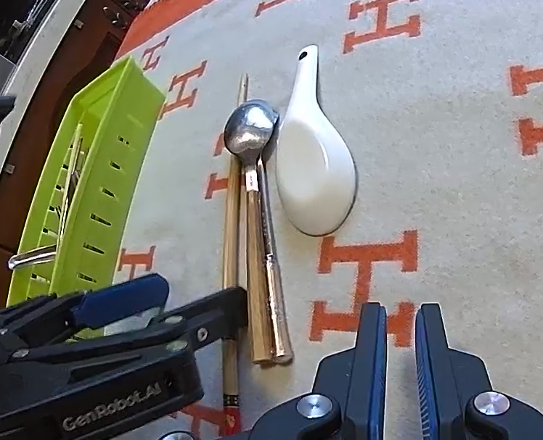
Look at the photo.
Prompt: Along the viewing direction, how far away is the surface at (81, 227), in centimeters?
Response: About 29.2 centimeters.

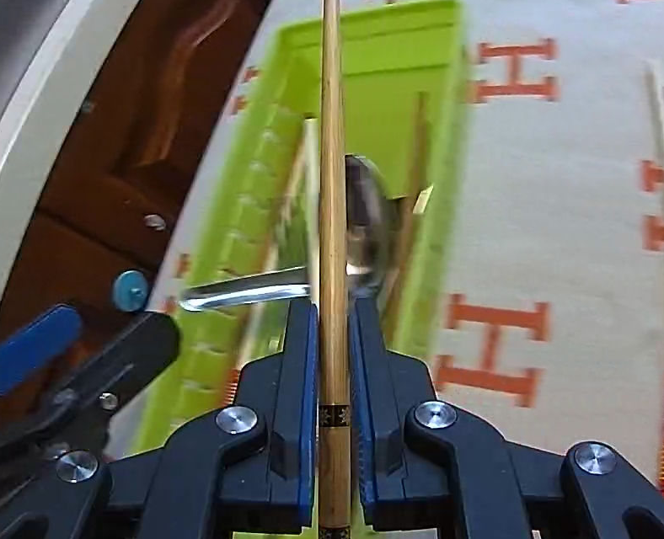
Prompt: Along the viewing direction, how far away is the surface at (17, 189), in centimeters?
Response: About 31.7 centimeters.

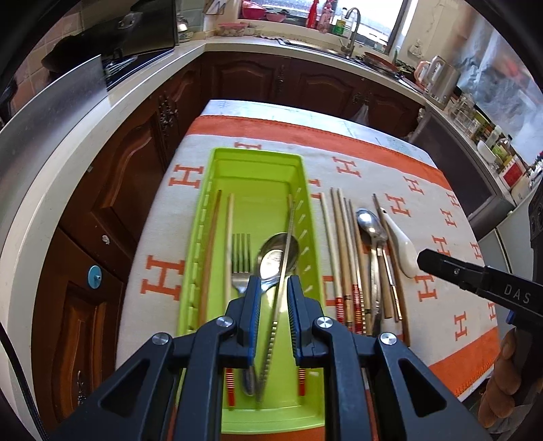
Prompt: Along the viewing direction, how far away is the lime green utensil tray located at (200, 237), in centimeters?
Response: About 20.0 centimeters.

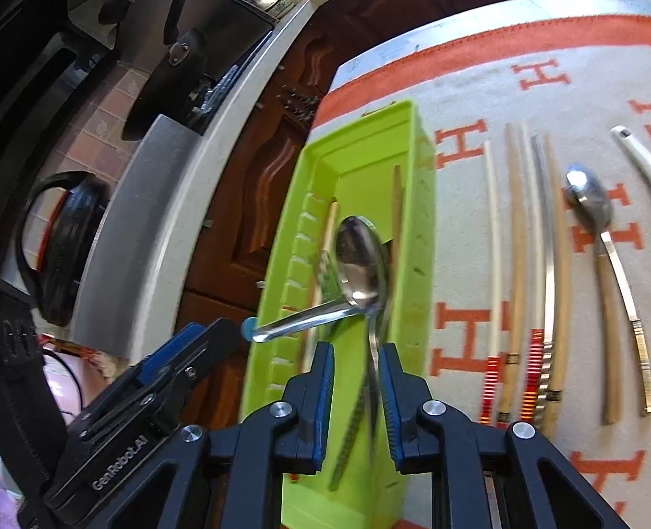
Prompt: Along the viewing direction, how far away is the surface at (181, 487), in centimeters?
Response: About 4.7 centimeters.

